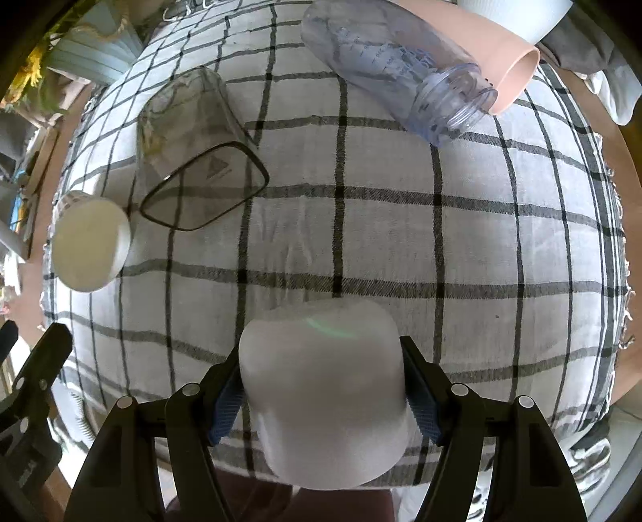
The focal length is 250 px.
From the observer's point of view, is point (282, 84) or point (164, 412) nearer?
point (164, 412)

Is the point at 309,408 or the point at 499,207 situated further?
the point at 499,207

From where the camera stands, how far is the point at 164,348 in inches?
5.61

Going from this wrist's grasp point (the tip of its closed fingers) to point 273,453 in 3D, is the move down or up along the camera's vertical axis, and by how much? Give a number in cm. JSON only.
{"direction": "down", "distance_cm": 3.5}

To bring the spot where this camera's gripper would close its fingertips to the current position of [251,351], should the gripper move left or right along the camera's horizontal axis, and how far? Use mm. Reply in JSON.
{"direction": "left", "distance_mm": 28}

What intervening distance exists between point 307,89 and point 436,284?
6.20 inches

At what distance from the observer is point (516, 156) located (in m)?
0.122

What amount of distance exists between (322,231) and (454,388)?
0.101 meters

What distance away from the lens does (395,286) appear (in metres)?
0.129

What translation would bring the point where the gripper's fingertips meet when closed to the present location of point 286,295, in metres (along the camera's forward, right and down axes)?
(0.006, -0.022, -0.025)

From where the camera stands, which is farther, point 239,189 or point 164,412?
point 239,189

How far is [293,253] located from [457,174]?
11.1 cm

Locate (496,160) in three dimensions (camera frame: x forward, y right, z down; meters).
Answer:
(0.124, 0.117, -0.079)

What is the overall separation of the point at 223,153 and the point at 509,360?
0.196 metres

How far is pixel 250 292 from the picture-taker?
137 millimetres

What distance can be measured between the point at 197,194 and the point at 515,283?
0.192 meters

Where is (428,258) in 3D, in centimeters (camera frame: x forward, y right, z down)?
(12.8, 5.7, -0.9)

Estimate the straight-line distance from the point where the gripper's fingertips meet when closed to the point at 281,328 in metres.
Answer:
0.048

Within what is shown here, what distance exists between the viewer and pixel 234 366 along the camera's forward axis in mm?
91

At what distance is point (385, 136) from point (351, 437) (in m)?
0.159

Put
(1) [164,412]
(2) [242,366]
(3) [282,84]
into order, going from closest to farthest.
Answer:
(1) [164,412]
(2) [242,366]
(3) [282,84]

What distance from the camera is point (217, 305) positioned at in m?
0.139

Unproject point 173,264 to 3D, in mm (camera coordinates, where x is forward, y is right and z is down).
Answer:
(145, -103, -8)

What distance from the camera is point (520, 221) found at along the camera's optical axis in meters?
0.121

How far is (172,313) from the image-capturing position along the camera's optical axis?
0.143 metres

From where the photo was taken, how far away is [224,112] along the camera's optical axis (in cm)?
9.8

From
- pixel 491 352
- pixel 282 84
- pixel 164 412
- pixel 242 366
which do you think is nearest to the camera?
pixel 164 412
